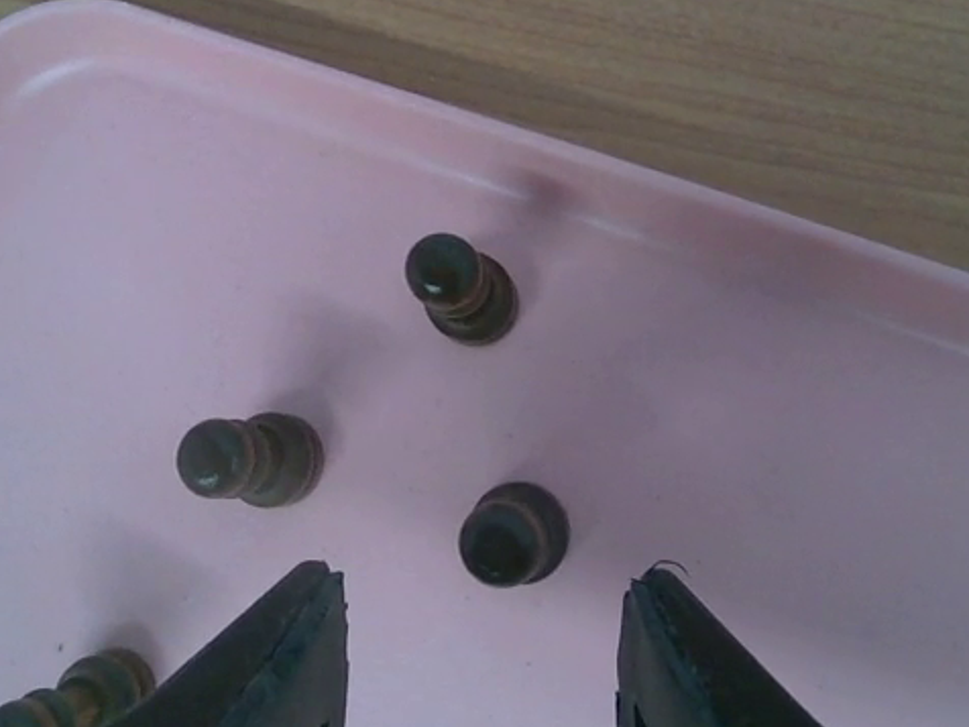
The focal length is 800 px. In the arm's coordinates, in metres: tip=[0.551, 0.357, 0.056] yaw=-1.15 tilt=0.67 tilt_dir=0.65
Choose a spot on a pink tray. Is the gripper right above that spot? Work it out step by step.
Pink tray: at (139, 229)
Where the gripper would land: (504, 602)
Error right in the picture ~ -0.073 m
Error up in the picture ~ 0.062 m
Picture right, in the arm's axes = (cos(yaw), sin(yaw)) = (cos(-1.15), sin(-1.15)) = (0.408, -0.913)
Picture up, in the arm's axes = (-sin(yaw), cos(yaw)) = (0.913, 0.408)
Move = error right * picture right + error up * picture up = -0.073 * (0.408, -0.913) + 0.062 * (0.913, 0.408) = (0.027, 0.092) m
Goal = tip + move = (0.551, 0.357) + (0.027, 0.092) = (0.578, 0.449) m
Length of the move = sqrt(0.027**2 + 0.092**2) = 0.096 m
Lined up (within 0.02 m)? 0.096 >= 0.02, so no
